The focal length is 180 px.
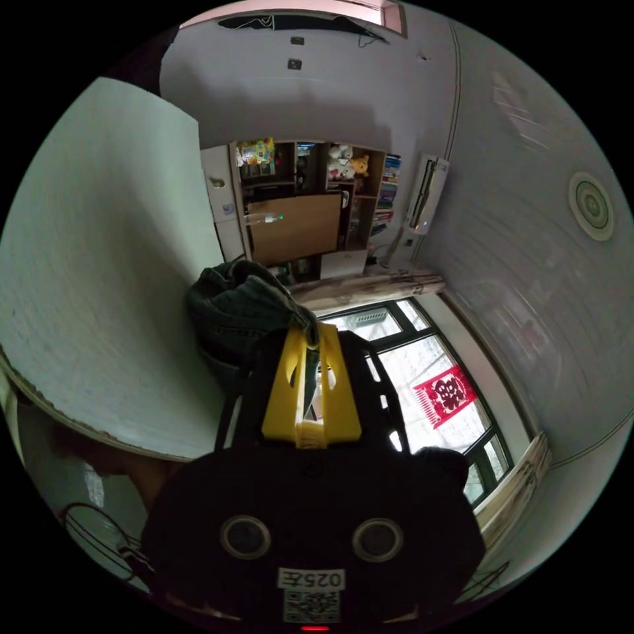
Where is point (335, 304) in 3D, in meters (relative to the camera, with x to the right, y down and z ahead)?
(0.116, -0.152, 1.544)

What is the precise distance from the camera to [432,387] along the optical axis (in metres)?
1.537

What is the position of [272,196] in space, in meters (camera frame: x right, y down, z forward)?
(-0.342, -0.870, 1.072)

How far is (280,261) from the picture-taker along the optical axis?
4.711ft

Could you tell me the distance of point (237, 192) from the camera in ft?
2.548

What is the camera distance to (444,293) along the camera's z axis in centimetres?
185.9

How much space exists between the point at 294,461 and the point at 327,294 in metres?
1.550

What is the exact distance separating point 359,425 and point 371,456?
0.016 m

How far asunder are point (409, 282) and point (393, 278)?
6.63 inches

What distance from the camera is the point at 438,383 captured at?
1.558m

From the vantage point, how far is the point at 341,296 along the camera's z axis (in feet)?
5.117

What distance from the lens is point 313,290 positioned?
1591 mm

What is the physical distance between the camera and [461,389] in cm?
150.3

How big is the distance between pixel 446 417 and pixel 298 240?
6.781 feet

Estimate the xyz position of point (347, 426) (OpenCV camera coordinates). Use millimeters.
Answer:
(9, 39, 63)

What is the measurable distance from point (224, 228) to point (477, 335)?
2.366 meters

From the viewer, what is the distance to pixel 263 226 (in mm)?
1156

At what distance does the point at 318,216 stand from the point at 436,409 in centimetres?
197.4
